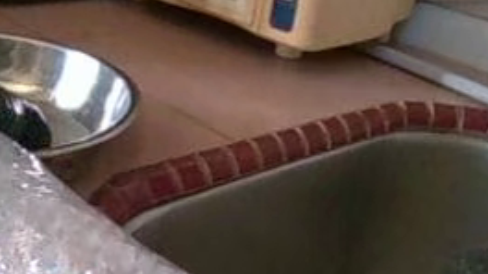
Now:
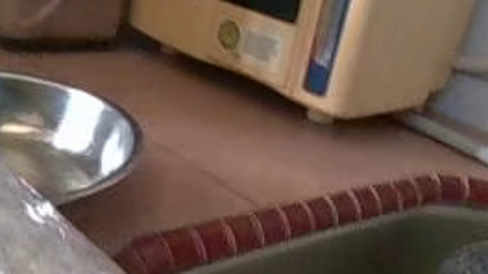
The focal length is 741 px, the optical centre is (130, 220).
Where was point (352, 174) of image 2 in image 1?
[320, 105]
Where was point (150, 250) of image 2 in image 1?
[129, 185]
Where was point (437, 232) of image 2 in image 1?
[405, 157]
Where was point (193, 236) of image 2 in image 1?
[169, 170]
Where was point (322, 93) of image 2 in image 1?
[289, 28]
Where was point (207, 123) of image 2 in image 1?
[179, 64]
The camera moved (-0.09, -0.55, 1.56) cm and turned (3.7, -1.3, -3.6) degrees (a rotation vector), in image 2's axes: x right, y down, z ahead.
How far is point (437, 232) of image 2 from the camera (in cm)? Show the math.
Same point in image 1: (405, 157)
Lens distortion: small
Without the rotation = (405, 157) rotated by (-3.7, 1.3, 3.6) degrees = (425, 223)
Parallax in x = 425 - 437 = -12 px
Pixels from centre = 425 - 130 = 295 px
Depth = (focal length * move right - pixels from centre * move ahead) / parallax = (741 * (-0.09) - 295 * 1.56) / (-12) = (-66.69 - 460.2) / (-12) = -526.89 / (-12) = 43.9 cm
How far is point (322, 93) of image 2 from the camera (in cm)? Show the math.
Same point in image 1: (289, 28)
Lens distortion: small
Without the rotation = (289, 28) rotated by (-3.7, 1.3, 3.6) degrees = (314, 88)
Parallax in x = 314 - 322 = -8 px, too small to triangulate
Depth: about 45.7 cm
